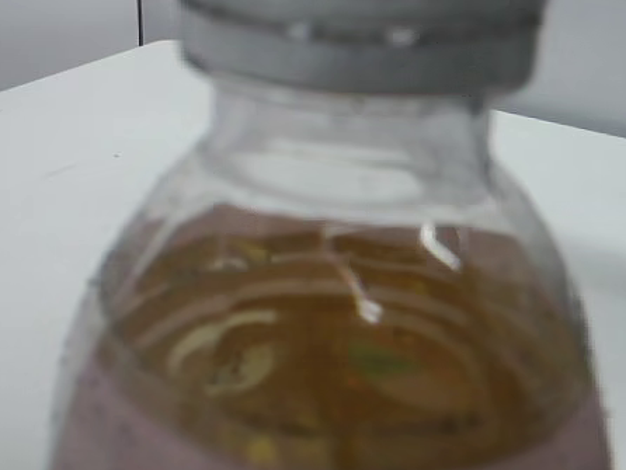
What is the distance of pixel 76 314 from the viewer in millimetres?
335

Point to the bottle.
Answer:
(331, 469)

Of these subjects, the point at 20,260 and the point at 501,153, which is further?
the point at 501,153

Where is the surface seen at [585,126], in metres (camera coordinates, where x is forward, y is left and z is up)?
(0.637, -0.248, 0.098)

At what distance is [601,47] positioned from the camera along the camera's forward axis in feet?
1.990

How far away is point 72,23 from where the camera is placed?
0.703 meters

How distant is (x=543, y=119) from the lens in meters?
0.652

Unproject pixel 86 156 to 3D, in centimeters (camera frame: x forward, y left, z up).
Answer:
(49.0, 16.1, 5.6)

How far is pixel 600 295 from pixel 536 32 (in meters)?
0.319

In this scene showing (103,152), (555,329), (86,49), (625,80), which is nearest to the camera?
(555,329)

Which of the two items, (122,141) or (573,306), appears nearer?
(573,306)

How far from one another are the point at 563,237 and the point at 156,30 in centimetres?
52.8

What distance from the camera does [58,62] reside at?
70.4 cm

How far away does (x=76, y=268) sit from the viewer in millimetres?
369

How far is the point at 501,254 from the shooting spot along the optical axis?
1.366ft

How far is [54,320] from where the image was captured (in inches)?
13.01

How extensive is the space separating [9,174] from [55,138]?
65 mm

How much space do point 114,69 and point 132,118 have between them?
12.4cm
